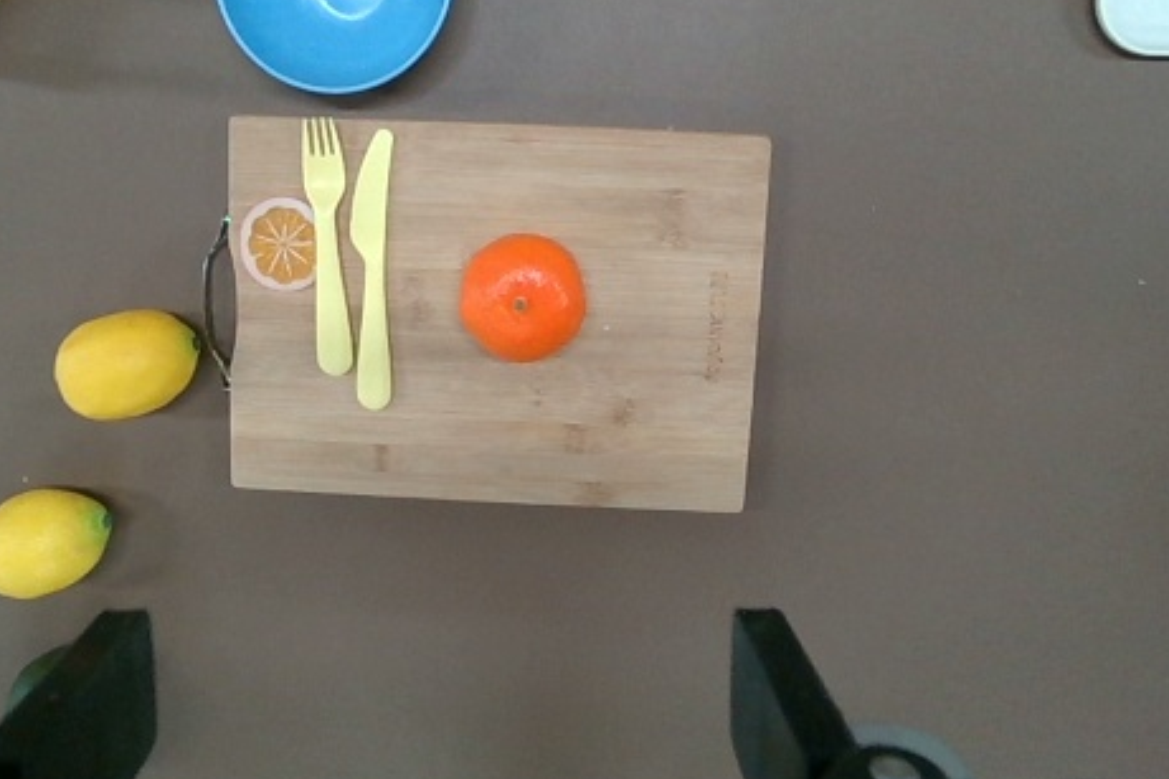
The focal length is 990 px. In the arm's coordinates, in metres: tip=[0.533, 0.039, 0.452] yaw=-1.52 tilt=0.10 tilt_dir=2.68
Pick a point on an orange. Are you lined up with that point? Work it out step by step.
Orange: at (526, 285)
Where the gripper would land: (524, 242)
Gap right in the image ≈ 0.001 m
Gap up in the image ≈ -0.020 m
Image right, in the arm's axes = (cos(yaw), sin(yaw)) = (cos(-1.52), sin(-1.52)) = (0.051, -0.999)
Image up, in the arm's axes = (-sin(yaw), cos(yaw)) = (0.999, 0.051)
Move = gap right · image right + gap up · image up = 0.001 · (0.051, -0.999) + (-0.020) · (0.999, 0.051) = (-0.020, -0.002) m
Target = tip + move = (0.533, 0.039) + (-0.020, -0.002) = (0.513, 0.037) m
Length of the move = √((-0.020)² + (-0.002)²) = 0.02010 m
Lined up (within 0.02 m)? 0.02010 ≥ 0.02, so no
